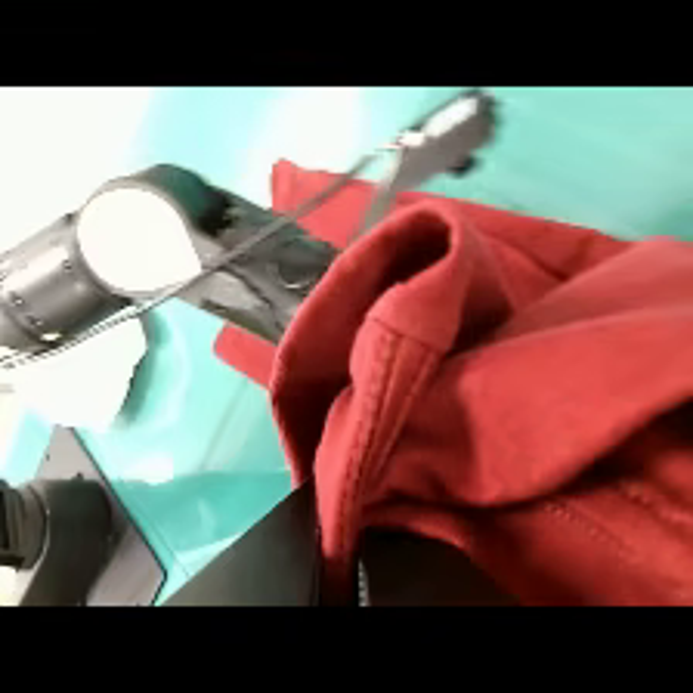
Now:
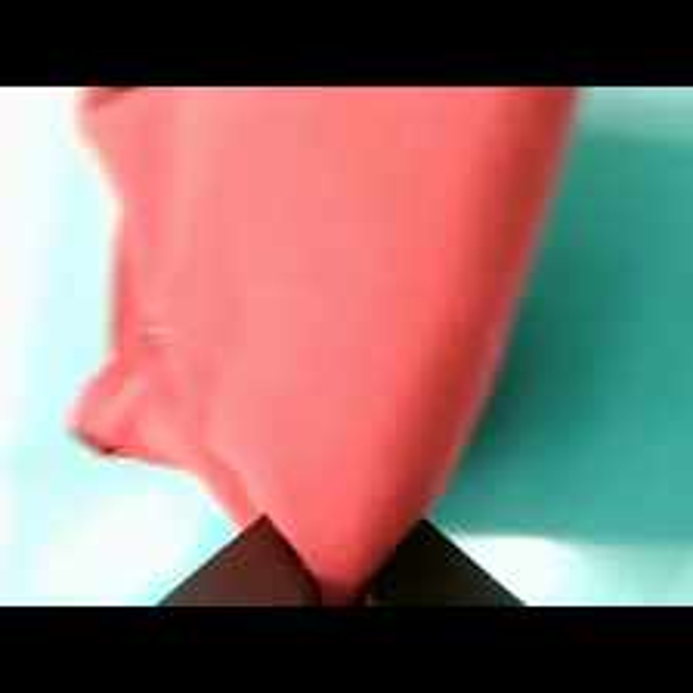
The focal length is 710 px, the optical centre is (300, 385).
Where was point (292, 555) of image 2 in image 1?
on the gripper
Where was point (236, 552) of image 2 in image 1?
on the gripper
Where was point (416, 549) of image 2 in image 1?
on the gripper
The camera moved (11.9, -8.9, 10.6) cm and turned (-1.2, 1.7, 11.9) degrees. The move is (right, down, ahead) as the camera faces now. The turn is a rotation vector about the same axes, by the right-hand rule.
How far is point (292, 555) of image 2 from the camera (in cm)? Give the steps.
In image 1: it moves with the camera, so can't triangulate
Estimated depth: about 12.2 cm
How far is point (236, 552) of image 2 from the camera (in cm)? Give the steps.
In image 1: it moves with the camera, so can't triangulate
Estimated depth: about 12.1 cm
